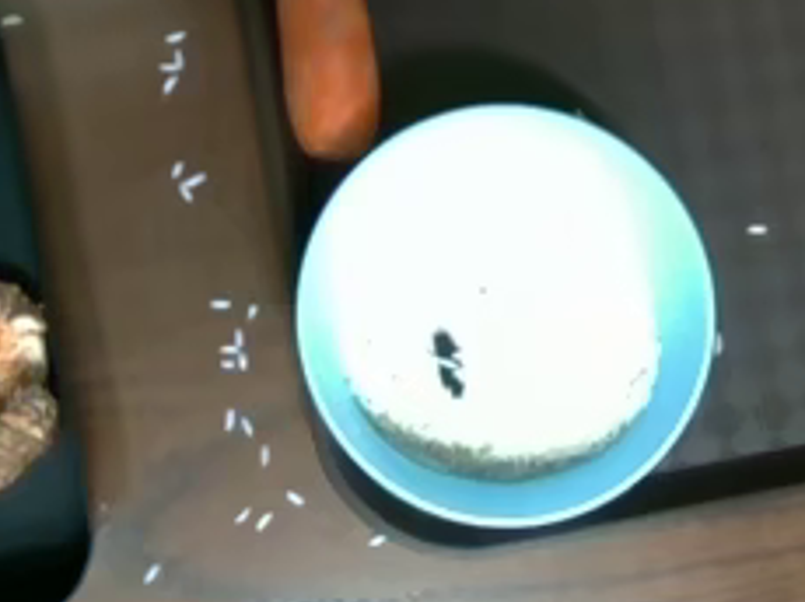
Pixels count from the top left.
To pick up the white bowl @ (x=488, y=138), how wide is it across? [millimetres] I'd say 120 millimetres.
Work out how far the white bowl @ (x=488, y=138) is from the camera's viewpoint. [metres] Maybe 0.332 metres.
